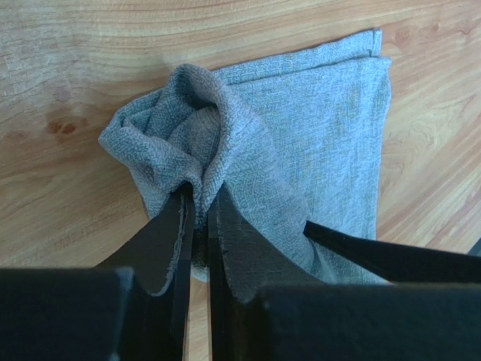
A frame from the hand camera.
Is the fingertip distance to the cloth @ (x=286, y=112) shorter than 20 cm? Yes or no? yes
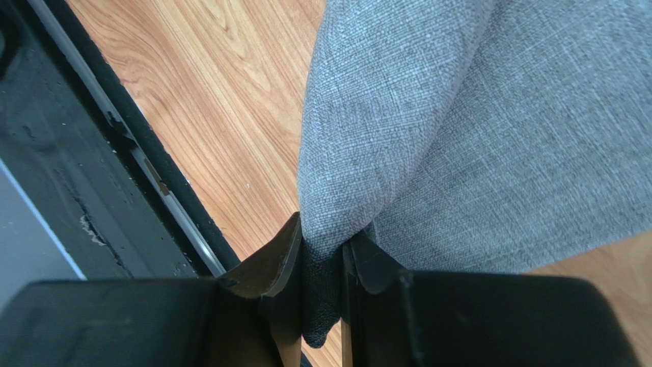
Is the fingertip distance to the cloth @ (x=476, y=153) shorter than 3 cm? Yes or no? no
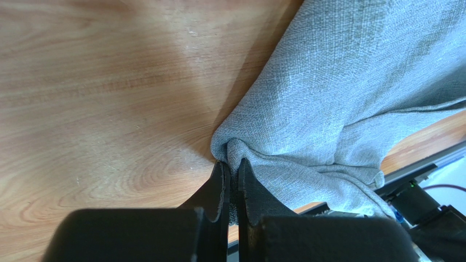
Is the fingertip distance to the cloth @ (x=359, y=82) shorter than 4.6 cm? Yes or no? no
